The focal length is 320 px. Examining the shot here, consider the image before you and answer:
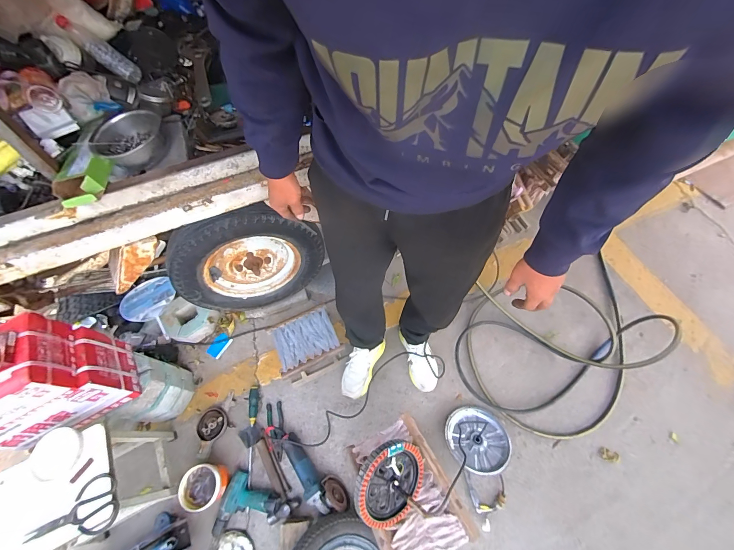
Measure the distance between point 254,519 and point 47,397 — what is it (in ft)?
2.28

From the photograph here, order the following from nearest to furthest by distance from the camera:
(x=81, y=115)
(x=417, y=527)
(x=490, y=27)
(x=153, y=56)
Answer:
(x=490, y=27) < (x=417, y=527) < (x=81, y=115) < (x=153, y=56)

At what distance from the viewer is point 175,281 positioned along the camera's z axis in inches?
39.57

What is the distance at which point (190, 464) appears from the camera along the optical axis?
1086mm

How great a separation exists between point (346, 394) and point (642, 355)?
1081 millimetres

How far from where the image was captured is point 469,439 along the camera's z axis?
1062mm

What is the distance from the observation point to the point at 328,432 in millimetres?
1127

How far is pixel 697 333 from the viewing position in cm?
117.3

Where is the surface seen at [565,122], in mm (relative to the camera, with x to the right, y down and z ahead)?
(127, -97, 201)

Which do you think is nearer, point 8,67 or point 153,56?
point 8,67

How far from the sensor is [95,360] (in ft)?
2.93

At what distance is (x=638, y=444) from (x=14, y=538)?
69.78 inches

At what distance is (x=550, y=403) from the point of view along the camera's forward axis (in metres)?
1.14

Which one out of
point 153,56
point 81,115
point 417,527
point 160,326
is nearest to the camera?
point 417,527

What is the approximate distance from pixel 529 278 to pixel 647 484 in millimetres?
1098

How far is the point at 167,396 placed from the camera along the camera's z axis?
1.10m

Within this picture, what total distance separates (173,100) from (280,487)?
130.2 centimetres

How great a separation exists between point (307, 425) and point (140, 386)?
0.55 metres

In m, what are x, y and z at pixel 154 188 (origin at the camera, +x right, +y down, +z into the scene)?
(-0.541, -0.221, 0.801)

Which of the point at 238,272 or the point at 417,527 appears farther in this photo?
the point at 238,272

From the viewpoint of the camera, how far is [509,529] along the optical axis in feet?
3.23

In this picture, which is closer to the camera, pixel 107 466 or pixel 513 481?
pixel 107 466

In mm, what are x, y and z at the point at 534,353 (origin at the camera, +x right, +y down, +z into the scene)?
(653, 305, 1226)
